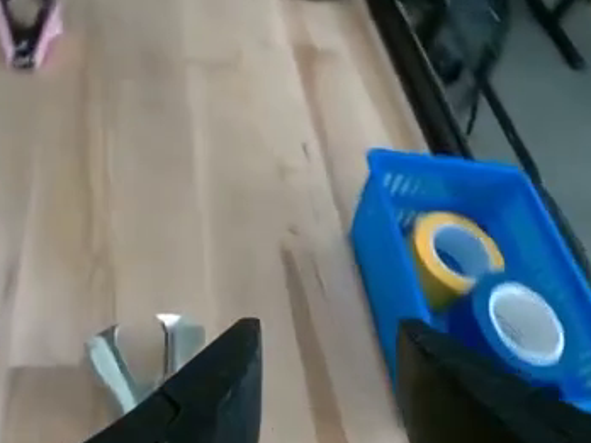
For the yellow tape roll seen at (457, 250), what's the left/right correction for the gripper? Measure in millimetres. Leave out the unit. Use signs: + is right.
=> +100
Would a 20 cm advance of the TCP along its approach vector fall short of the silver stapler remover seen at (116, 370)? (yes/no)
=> No
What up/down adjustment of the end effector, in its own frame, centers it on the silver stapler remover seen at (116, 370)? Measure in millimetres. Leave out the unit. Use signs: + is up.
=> -70
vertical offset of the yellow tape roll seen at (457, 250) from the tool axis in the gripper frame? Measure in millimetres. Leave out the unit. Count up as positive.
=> -70
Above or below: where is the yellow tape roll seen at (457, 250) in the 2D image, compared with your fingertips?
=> Above
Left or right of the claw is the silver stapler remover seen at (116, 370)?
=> left
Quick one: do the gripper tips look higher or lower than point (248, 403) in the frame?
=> Higher
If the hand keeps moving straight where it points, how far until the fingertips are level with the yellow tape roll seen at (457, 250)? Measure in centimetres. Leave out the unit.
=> 22.8
